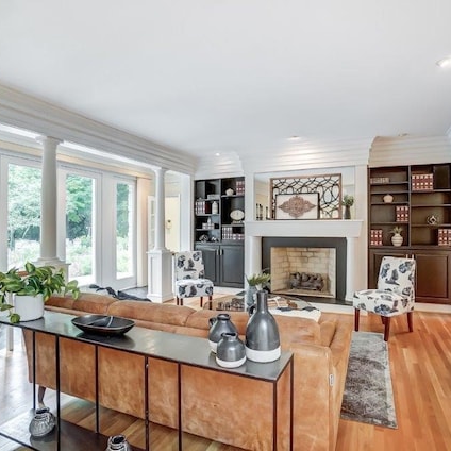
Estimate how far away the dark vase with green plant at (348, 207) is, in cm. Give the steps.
Edge pixels: (349, 195), (345, 219)
Actual size ~ 39.0 cm
Apparent size = sqrt((349 - 345)**2 + (219 - 195)**2) = 24 px
Focal length ~ 320 px
Depth = focal length * actual size / apparent size = 320 * 39.0 / 24 = 520.0 cm
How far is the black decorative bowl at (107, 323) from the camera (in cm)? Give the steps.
Edge pixels: (71, 320), (133, 327)
Actual size ~ 36.4 cm
Apparent size = sqrt((133 - 71)**2 + (327 - 320)**2) = 62 px
Depth = focal length * actual size / apparent size = 320 * 36.4 / 62 = 187.9 cm
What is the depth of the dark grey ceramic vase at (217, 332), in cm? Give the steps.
Edge pixels: (208, 342), (236, 327)
Actual size ~ 14.9 cm
Apparent size = sqrt((236 - 208)**2 + (342 - 327)**2) = 32 px
Depth = focal length * actual size / apparent size = 320 * 14.9 / 32 = 149.0 cm
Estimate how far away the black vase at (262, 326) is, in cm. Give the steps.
Edge pixels: (258, 290), (265, 363)
Actual size ~ 31.8 cm
Apparent size = sqrt((265 - 258)**2 + (363 - 290)**2) = 73 px
Depth = focal length * actual size / apparent size = 320 * 31.8 / 73 = 139.4 cm
